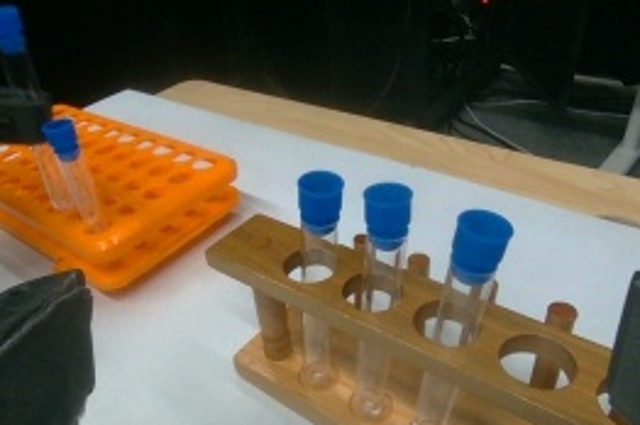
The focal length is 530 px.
Operator: Need to know the nearer one: the blue cap at (323, 181) or the blue-capped test tube at (484, 233). Answer in a sentence.
Robot: The blue-capped test tube is the nearer one.
Operator: The blue cap at (323, 181) — how long is it in millimeters? Tell me briefly.
Robot: 22 mm or so.
Operator: Give me the width of the blue cap at (323, 181), please. Give it in millimeters. Tell me briefly.
Robot: Somewhere near 14 mm.
